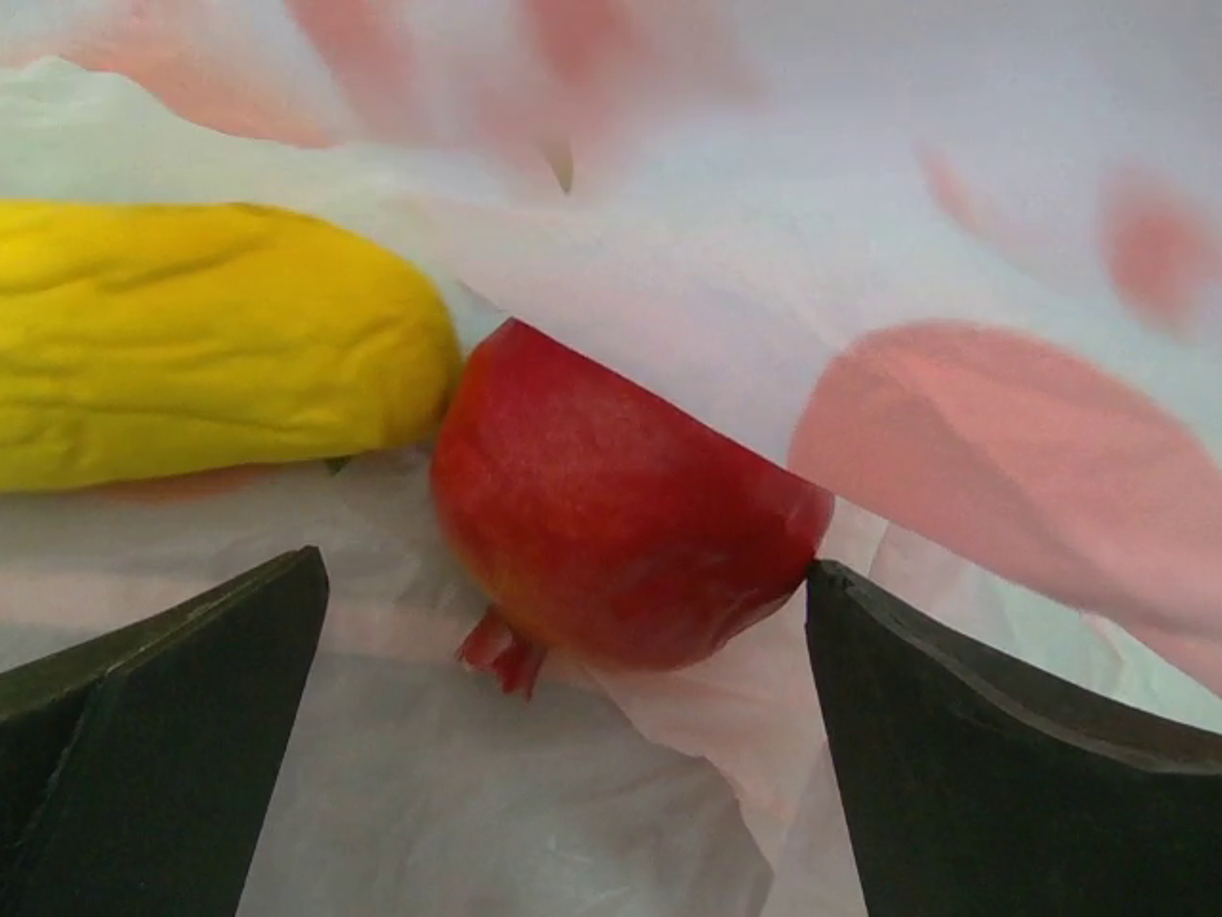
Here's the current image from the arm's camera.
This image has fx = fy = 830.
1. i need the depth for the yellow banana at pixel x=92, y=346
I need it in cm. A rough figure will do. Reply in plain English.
In camera coordinates, the yellow banana at pixel x=92, y=346 has a depth of 13 centimeters.
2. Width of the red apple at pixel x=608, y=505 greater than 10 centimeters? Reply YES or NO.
NO.
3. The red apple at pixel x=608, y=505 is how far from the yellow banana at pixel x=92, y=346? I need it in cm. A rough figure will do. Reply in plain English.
distance from the yellow banana at pixel x=92, y=346 to the red apple at pixel x=608, y=505 is roughly 9 centimeters
